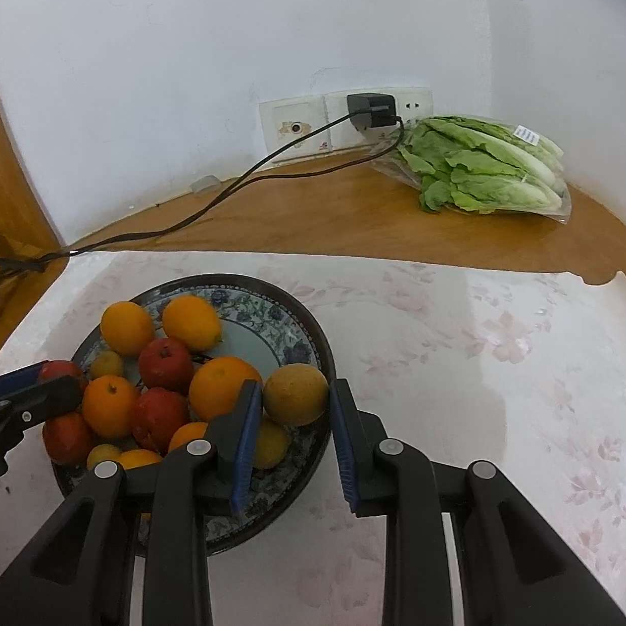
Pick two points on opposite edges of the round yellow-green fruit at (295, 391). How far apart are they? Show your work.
Physical size ≈ 2.5 cm
Opposite edges: (295, 363), (295, 427)
Apparent size = 427 - 363 = 64 px
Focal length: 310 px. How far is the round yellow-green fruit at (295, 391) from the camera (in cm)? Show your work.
Depth = focal length · physical size / apparent size = 310 · 2.5 / 64 = 12.1 cm
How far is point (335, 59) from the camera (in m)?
0.313
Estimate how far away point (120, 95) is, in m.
0.264
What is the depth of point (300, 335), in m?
0.168
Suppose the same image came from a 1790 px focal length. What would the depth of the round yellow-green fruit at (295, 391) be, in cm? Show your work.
Depth = focal length · physical size / apparent size = 1790 · 2.5 / 64 = 69.9 cm
